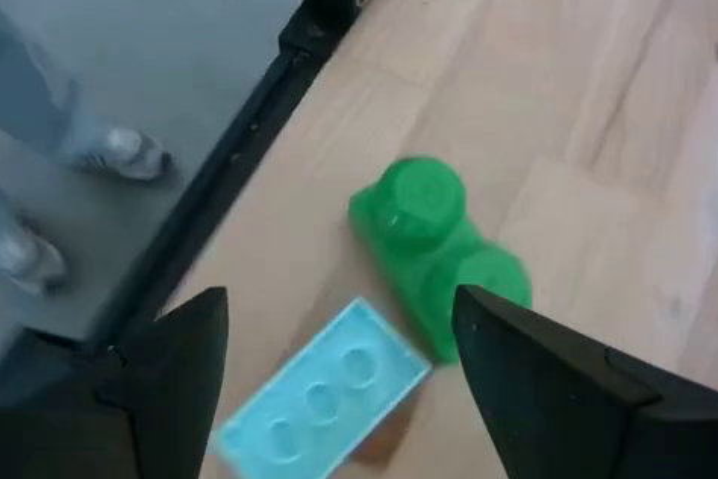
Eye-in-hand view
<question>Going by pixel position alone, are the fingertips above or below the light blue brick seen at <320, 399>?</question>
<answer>above</answer>
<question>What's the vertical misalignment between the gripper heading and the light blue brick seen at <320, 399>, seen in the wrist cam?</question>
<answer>down: 4.7 cm</answer>
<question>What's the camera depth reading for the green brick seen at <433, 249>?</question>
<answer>14.5 cm</answer>
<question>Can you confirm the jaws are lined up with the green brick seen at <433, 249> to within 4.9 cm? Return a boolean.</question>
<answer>true</answer>
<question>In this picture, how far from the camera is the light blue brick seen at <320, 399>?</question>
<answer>14.9 cm</answer>
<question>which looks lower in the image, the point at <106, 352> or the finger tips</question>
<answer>the point at <106, 352></answer>
